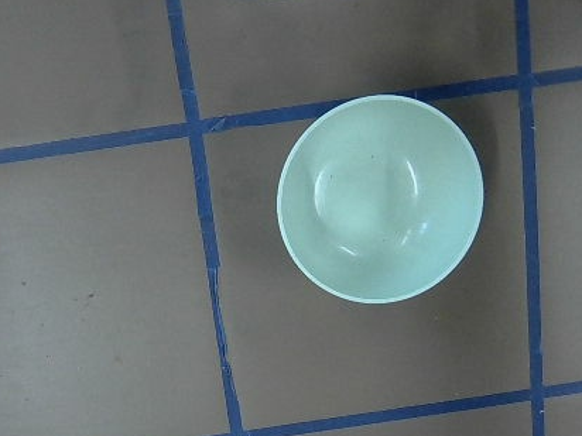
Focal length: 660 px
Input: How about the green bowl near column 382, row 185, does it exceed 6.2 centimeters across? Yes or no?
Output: yes
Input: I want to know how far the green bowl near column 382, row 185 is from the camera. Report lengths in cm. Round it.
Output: 48
